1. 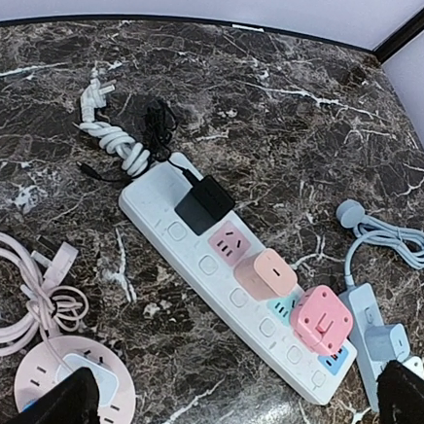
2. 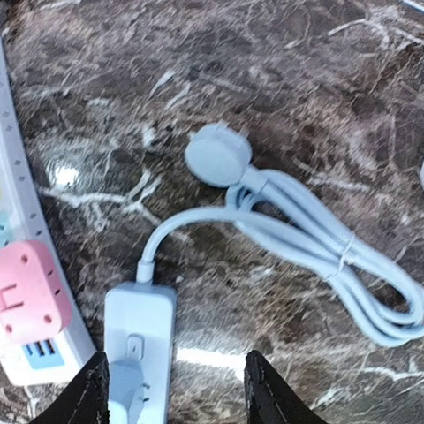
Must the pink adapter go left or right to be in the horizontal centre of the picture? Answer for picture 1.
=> Left.
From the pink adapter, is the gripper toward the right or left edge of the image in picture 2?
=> Right.
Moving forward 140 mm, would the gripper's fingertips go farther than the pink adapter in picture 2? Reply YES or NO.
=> YES.
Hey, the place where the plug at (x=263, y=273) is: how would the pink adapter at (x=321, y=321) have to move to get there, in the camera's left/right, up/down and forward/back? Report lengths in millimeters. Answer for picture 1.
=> Left: 63 mm, up: 58 mm, back: 39 mm.
